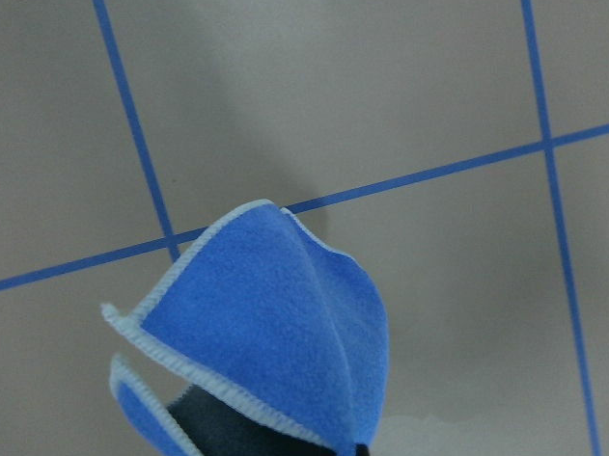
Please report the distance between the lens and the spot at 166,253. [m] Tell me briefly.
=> The spot at 166,253 is at a depth of 0.450 m.
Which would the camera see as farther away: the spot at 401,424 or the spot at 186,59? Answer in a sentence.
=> Of the spot at 401,424 and the spot at 186,59, the more remote from the camera is the spot at 401,424.
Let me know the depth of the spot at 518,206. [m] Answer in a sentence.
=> The camera is separated from the spot at 518,206 by 0.471 m.
